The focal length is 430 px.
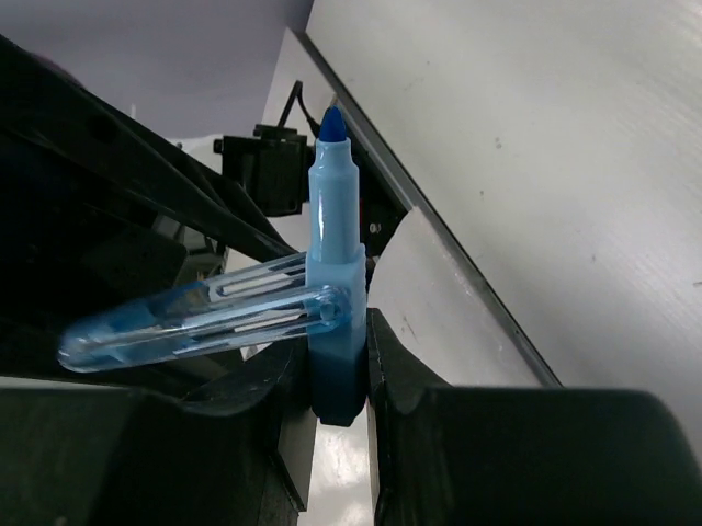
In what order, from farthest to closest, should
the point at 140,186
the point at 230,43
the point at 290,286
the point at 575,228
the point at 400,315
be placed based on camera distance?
the point at 230,43 > the point at 400,315 > the point at 575,228 > the point at 140,186 > the point at 290,286

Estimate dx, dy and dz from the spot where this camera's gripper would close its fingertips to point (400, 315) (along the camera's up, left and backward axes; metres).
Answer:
(-0.037, -0.047, -0.287)

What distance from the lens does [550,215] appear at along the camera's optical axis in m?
0.295

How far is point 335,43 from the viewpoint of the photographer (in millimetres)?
532

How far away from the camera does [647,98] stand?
240 mm

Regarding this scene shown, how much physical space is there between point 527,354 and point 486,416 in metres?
0.308

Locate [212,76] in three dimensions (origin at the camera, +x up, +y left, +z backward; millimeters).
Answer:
(275, 222, -640)

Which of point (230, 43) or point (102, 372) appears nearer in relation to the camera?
point (102, 372)

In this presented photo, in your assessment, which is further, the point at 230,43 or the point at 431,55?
the point at 230,43

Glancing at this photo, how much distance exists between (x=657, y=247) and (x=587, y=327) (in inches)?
2.59

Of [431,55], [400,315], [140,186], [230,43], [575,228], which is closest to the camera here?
[140,186]

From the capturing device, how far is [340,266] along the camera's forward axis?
0.095m

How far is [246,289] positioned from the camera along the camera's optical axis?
0.110 meters

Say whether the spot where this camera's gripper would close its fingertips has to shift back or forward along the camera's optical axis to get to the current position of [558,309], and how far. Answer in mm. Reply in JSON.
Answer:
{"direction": "forward", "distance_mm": 143}

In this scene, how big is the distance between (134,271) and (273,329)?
0.311 ft

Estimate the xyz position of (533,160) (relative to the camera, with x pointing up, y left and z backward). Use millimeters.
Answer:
(71, -123, -304)

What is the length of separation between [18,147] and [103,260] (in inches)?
1.78

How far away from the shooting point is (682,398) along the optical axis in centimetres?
23.2

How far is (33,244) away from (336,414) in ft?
0.483

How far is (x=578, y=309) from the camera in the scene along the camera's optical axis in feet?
0.921

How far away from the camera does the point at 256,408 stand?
41 millimetres

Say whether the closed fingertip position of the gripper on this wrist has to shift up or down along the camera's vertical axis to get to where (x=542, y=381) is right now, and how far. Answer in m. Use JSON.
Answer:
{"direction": "down", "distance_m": 0.067}

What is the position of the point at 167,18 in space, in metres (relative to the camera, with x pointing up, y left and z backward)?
(0.318, 0.253, -0.558)

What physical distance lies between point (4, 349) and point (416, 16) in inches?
16.08

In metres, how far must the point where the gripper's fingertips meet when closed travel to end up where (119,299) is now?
0.088

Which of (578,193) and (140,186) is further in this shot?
(578,193)

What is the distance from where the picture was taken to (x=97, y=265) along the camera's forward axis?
0.514 ft
